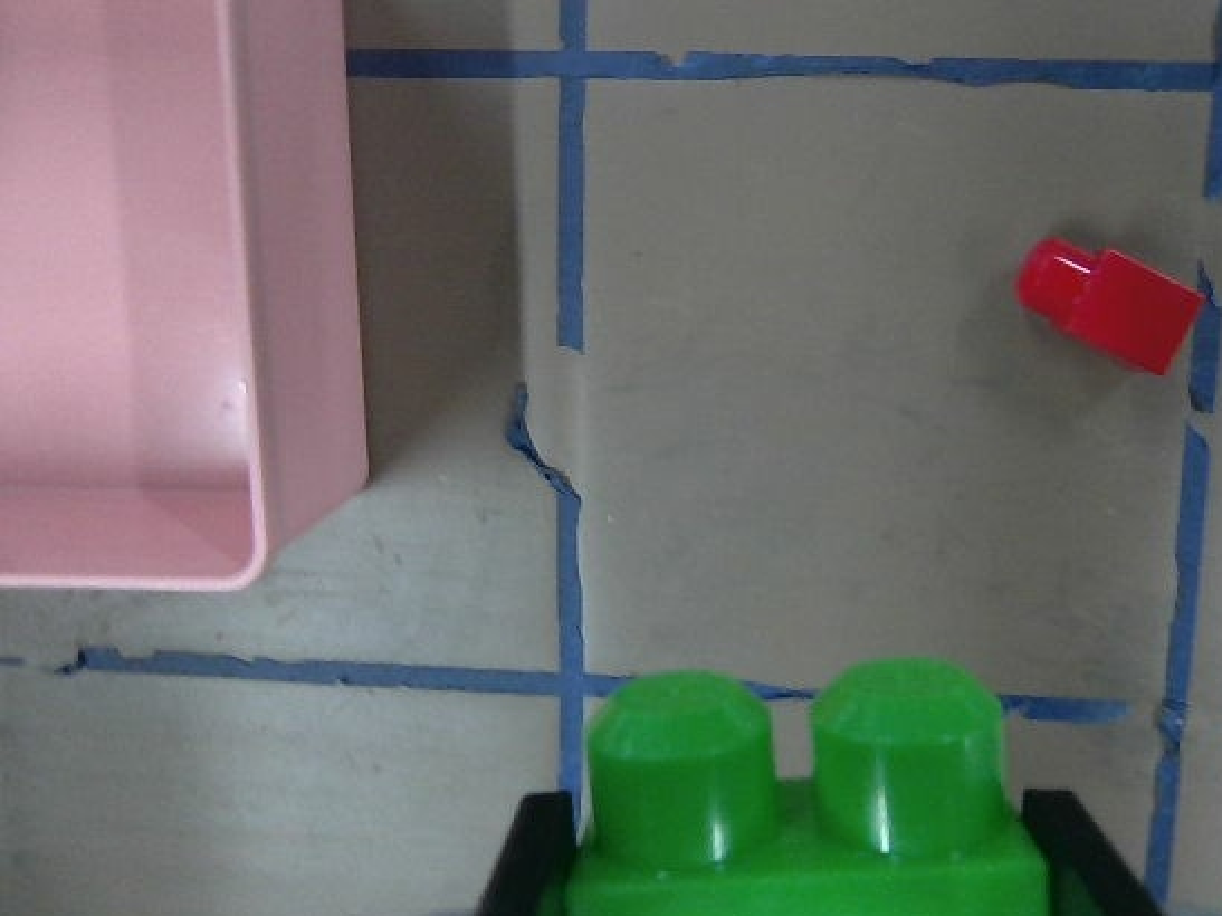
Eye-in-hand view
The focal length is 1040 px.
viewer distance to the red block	34.9cm.
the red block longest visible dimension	5.9cm.
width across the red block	3.0cm.
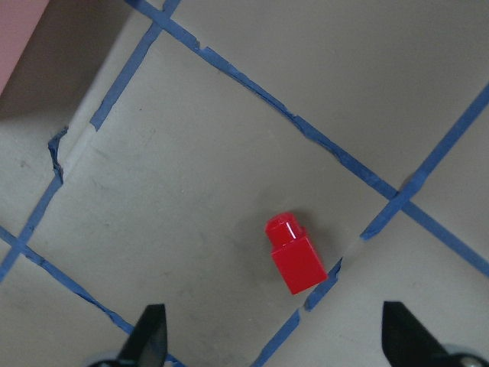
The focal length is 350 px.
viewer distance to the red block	26.4cm.
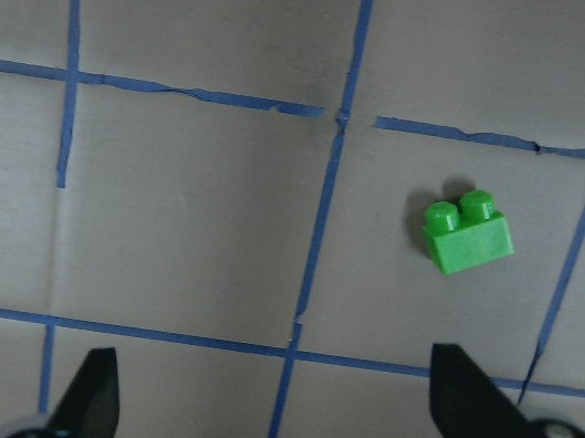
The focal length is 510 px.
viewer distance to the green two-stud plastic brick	43.7cm.
